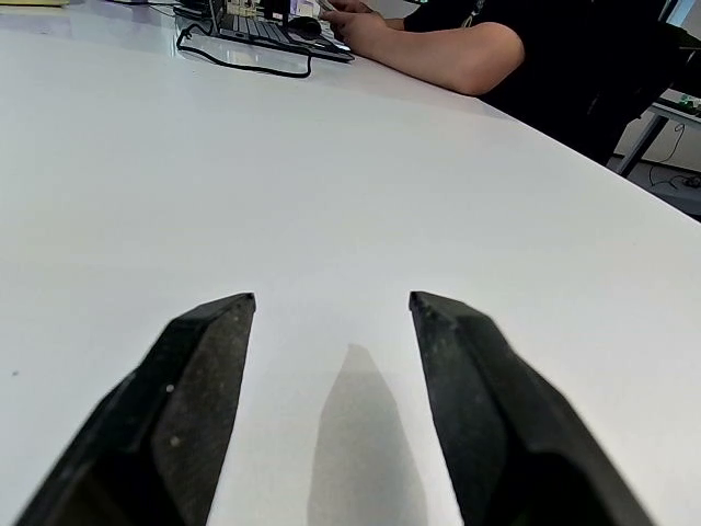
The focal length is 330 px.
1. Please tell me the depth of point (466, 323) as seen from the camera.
The depth is 0.072 m.
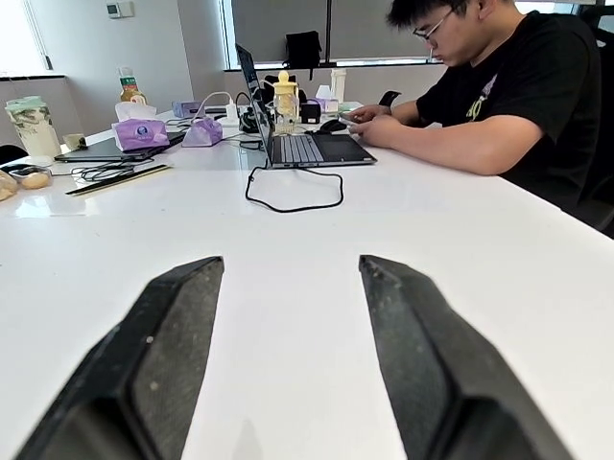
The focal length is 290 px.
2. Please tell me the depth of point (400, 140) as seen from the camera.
The depth is 0.698 m.
